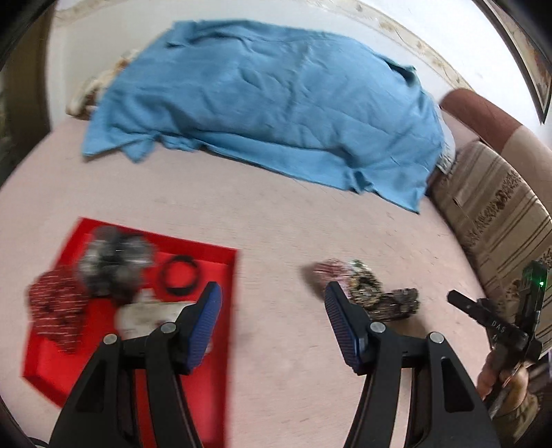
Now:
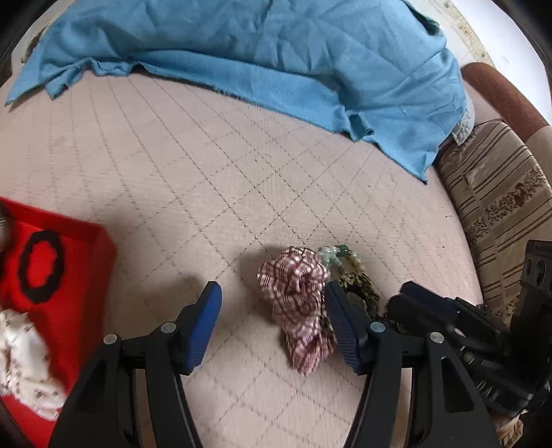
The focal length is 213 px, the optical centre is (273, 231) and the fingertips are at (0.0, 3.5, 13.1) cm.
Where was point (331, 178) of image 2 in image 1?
[347, 223]
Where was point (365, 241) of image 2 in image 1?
[373, 258]
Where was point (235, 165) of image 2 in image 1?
[289, 218]
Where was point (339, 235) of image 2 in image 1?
[355, 256]
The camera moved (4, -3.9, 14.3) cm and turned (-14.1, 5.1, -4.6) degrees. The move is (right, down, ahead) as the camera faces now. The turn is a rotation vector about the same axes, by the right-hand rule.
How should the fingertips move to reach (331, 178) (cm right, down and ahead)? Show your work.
In image 1: (347, 223)
Lens distortion: small
With the camera's turn undone = (347, 223) rotated by (14.1, -5.1, 4.6) degrees = (331, 175)
Parallax in y = 175 − 178 = -3 px, too small to triangulate
Estimated depth ≈ 24.9 cm
Right of the camera ≈ 7.1 cm
Down from the camera ≈ -6.5 cm
Offset = (right, down, depth) − fingertips = (7.1, -6.5, 24.9) − (0.0, 3.5, 13.1) = (7.1, -10.0, 11.8) cm
Between the fingers? no
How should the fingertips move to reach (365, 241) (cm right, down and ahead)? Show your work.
In image 1: (373, 258)
Lens distortion: too large to triangulate
Estimated depth ≈ 22.6 cm
Right of the camera ≈ 10.5 cm
Down from the camera ≈ 1.2 cm
Offset = (right, down, depth) − fingertips = (10.5, 1.2, 22.6) − (0.0, 3.5, 13.1) = (10.5, -2.3, 9.5) cm
Between the fingers? no
